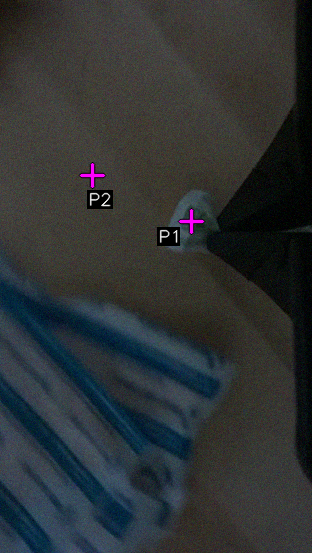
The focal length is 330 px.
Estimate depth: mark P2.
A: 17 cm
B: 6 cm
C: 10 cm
C
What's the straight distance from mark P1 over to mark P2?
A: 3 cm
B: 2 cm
A
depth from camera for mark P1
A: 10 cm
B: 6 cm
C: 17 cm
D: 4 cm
A
